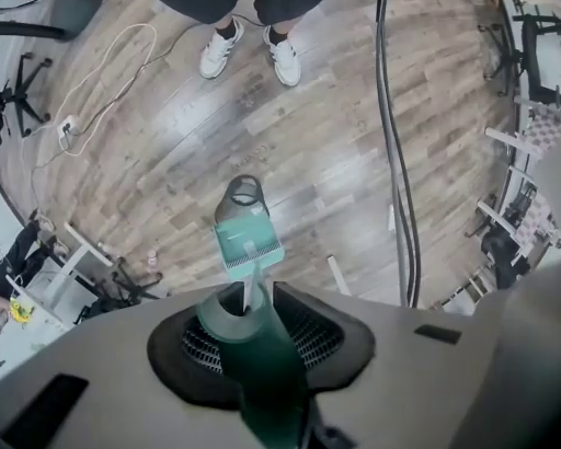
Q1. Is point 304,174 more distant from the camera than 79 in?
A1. No

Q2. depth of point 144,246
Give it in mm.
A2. From the viewpoint of this photo, point 144,246 is 1053 mm away.

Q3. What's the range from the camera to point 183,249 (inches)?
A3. From the lens, point 183,249 is about 43.5 in away.

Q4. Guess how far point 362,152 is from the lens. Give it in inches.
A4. The camera is separated from point 362,152 by 33.3 in.

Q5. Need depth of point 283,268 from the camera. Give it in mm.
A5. Point 283,268 has a depth from the camera of 1367 mm.

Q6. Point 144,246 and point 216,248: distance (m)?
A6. The actual distance between point 144,246 and point 216,248 is close to 0.613 m.

